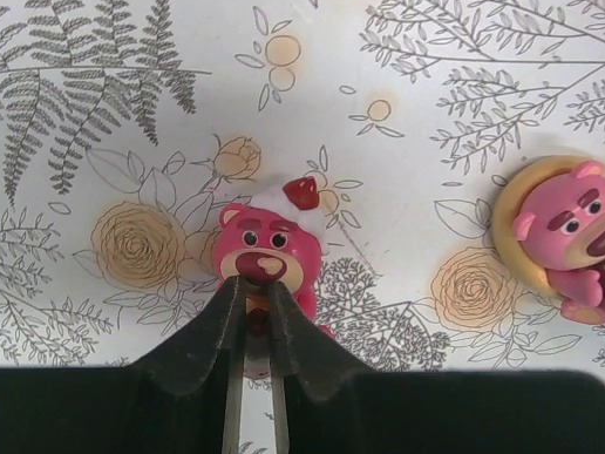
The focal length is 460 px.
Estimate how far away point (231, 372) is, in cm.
10.1
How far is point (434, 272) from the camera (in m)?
0.197
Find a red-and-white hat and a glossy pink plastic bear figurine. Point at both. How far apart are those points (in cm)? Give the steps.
Red-and-white hat: pixel (294, 201), depth: about 15.7 cm
Glossy pink plastic bear figurine: pixel (578, 218), depth: about 15.2 cm
Gap in the image plane: about 9.5 cm
Depth gap = 15.7 - 15.2 = 0.5 cm
Total distance = sqrt(gap in the image plane^2 + depth gap^2) = sqrt(9.5^2 + 0.5^2) = 9.5 cm
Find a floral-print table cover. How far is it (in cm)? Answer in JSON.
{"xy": [94, 96], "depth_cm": 17.7}
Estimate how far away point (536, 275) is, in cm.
17.3
